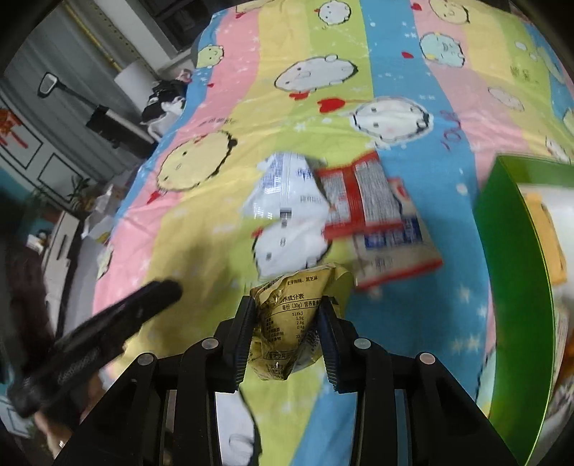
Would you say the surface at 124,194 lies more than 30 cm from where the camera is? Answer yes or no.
Yes
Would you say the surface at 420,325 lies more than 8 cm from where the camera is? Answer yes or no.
Yes
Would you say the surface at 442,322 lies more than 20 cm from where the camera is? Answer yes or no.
No
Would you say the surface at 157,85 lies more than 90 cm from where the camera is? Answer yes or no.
No
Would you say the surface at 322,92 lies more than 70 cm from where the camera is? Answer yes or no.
No
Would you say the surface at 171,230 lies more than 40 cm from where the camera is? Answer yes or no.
No
